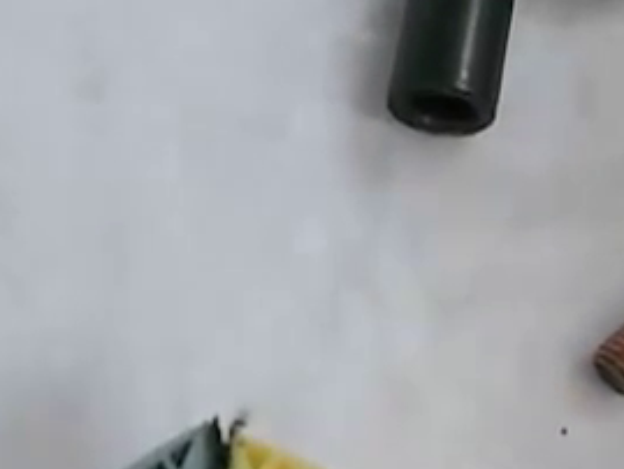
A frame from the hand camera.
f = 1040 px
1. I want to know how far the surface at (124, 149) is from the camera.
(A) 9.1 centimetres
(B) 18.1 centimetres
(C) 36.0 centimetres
(B)
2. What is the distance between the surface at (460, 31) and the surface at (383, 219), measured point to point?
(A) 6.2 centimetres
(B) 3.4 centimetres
(B)
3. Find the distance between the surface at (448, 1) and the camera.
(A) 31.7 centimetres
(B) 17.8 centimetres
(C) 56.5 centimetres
(B)
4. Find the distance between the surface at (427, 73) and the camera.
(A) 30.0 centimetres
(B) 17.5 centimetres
(B)
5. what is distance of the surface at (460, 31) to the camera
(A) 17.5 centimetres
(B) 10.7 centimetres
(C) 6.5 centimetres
(A)
